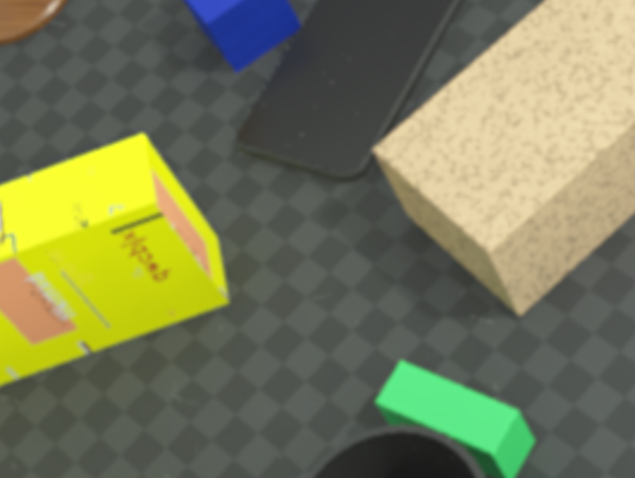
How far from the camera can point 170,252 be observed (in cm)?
85.6

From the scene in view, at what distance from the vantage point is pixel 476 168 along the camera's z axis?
0.819m

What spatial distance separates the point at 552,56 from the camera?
0.838m

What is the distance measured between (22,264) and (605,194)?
26.1 centimetres

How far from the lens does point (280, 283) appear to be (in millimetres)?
894

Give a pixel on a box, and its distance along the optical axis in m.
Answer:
(569, 125), 0.815 m

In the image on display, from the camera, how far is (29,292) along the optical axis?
861 millimetres

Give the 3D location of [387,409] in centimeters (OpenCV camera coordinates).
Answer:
(3.0, 7.3, 80.4)

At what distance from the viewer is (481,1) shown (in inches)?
37.20

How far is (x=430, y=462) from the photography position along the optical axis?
2.493 feet

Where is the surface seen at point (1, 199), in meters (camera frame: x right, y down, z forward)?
(-0.142, -0.018, 0.854)

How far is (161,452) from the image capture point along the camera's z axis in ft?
2.841
